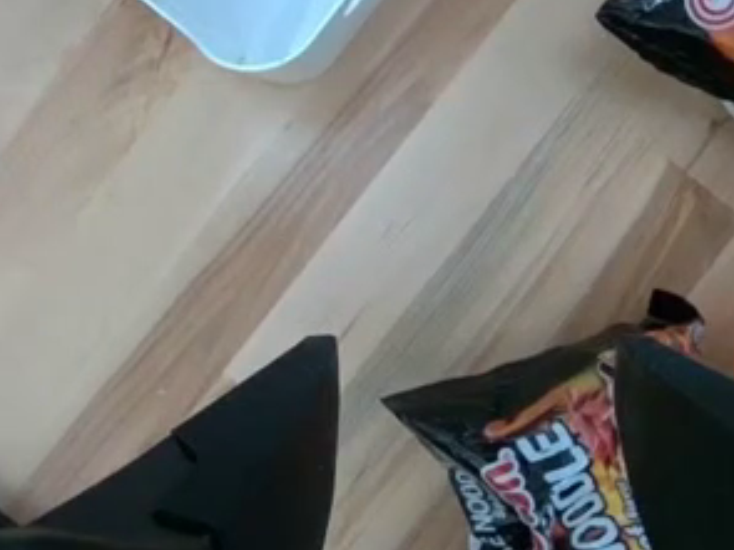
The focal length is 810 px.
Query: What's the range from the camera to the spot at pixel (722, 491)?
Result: 7.7 cm
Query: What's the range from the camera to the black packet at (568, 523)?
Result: 28.1 cm
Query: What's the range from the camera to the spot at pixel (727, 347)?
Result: 32.9 cm
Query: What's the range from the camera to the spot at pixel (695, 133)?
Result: 32.5 cm
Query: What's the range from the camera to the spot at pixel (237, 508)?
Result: 6.4 cm
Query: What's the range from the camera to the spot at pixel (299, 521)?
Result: 8.4 cm
